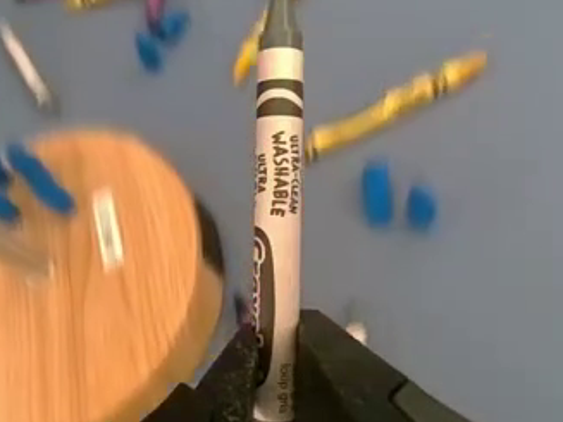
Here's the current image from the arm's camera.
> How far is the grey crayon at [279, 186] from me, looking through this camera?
9.8 cm
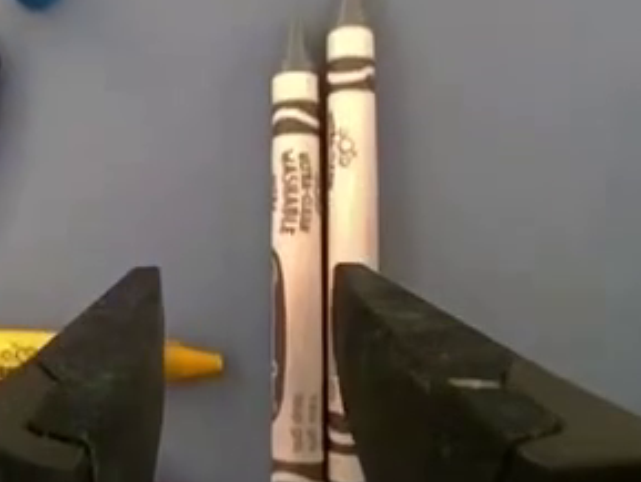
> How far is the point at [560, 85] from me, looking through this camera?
14.0 cm
